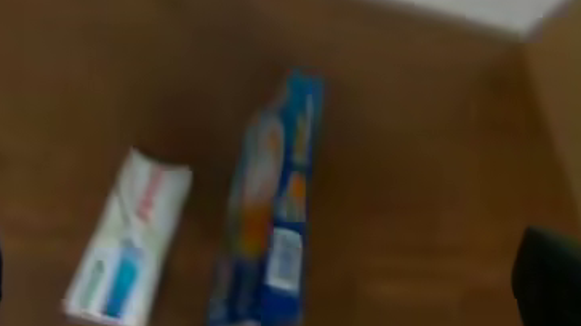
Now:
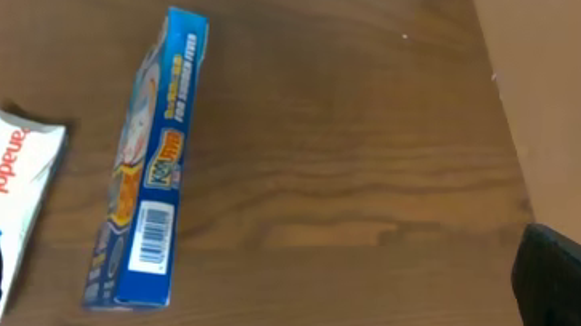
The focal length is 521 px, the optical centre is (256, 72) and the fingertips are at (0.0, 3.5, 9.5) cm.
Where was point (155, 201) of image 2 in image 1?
[287, 232]
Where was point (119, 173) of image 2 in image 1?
[239, 211]
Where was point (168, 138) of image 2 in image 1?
[295, 179]
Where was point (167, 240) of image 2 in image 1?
[298, 266]
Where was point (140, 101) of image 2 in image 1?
[257, 151]
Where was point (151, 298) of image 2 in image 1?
[286, 314]
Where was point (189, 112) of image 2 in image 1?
[311, 160]
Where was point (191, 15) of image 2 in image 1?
[309, 78]
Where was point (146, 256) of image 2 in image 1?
[282, 276]
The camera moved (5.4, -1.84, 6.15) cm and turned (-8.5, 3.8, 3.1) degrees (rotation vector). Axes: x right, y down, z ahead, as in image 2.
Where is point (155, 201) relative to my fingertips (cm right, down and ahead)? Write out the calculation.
Same point in image 1: (287, 232)
Lens distortion: small
With the camera's turn undone = (287, 232) rotated by (8.5, -3.8, -3.1) degrees = (258, 149)
Disparity in x = 258 - 155 = 103 px
Pixels from centre = 258 - 256 = 2 px
Depth = (focal length * move right - pixels from centre * move ahead) / disparity = (521 * 5.4 - 2 * 6.15) / 103 = (2813.4 - 12.3) / 103 = 2801.1 / 103 = 27.2 cm
Right of the camera = (x - centre x) * depth / focal length = (155 - 256) * 27.2 / 521 = -5.3 cm
Down from the camera = (y - centre y) * depth / focal length = (201 - 72) * 27.2 / 521 = 6.7 cm
Offset = (right, down, depth) - fingertips = (-5.3, 6.7, 27.2) - (0.0, 3.5, 9.5) = (-5.3, 3.2, 17.7) cm
Between the fingers? no
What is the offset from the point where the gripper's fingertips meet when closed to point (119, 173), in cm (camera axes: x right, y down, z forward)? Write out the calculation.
Same point in image 1: (239, 211)
Lens distortion: small
With the camera's turn undone = (239, 211) rotated by (8.5, -3.8, -3.1) degrees = (211, 133)
Disparity in x = 211 - 119 = 92 px
Pixels from centre = 211 - 256 = -45 px
Depth = (focal length * move right - pixels from centre * move ahead) / disparity = (521 * 5.4 - (-45) * 6.15) / 92 = (2813.4 - (-276.75)) / 92 = 3090.15 / 92 = 33.6 cm
Right of the camera = (x - centre x) * depth / focal length = (119 - 256) * 33.6 / 521 = -8.8 cm
Down from the camera = (y - centre y) * depth / focal length = (173 - 72) * 33.6 / 521 = 6.5 cm
Offset = (right, down, depth) - fingertips = (-8.8, 6.5, 33.6) - (0.0, 3.5, 9.5) = (-8.8, 3.0, 24.1) cm
Between the fingers? no
